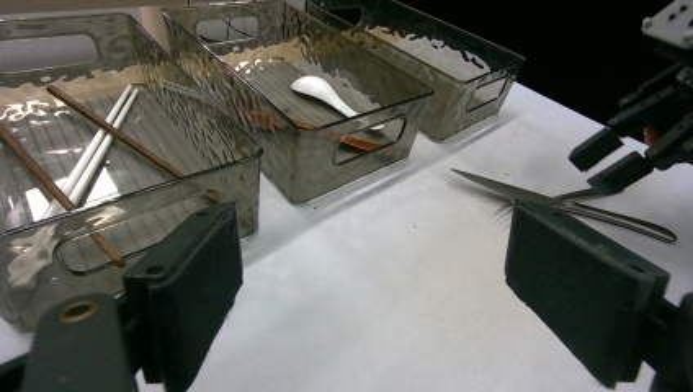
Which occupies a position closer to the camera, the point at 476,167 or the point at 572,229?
the point at 572,229

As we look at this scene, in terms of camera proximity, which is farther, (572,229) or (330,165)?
(330,165)

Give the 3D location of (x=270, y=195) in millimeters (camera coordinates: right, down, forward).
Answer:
(-65, -1, 304)

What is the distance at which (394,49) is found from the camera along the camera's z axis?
39.8cm

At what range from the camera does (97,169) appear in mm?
283

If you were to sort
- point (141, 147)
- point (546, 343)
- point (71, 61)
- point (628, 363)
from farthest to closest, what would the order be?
point (71, 61), point (141, 147), point (546, 343), point (628, 363)

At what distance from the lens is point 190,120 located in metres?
0.31

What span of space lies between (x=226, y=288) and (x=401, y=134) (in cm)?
27.2

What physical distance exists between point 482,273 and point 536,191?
146mm

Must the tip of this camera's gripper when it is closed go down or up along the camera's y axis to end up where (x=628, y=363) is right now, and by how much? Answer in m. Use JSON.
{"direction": "down", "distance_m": 0.023}

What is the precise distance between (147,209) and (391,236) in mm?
180

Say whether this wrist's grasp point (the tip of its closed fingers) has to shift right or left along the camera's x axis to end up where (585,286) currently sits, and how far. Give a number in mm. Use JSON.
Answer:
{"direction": "right", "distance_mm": 37}

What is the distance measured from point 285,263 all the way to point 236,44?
0.32 metres

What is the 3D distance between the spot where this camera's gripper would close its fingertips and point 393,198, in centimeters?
21.7

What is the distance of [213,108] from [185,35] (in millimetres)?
138

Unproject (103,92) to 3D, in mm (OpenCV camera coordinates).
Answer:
(-253, -109, 367)

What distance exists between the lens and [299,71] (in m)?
0.48

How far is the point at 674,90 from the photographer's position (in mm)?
281

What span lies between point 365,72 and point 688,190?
1.370ft

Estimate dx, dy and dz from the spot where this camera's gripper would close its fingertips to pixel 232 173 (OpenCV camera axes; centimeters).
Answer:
(-7.8, -2.1, 10.2)

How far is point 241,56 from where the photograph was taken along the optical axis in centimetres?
45.8

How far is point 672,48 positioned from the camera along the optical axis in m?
0.27

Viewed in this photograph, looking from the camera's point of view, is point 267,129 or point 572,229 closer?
point 572,229

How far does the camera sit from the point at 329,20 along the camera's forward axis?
1.513 ft

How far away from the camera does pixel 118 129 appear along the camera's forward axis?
314mm

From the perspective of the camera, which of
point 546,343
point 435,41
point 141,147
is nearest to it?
point 546,343

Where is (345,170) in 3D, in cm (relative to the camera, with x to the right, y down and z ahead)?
(0.0, -2.2, 31.1)
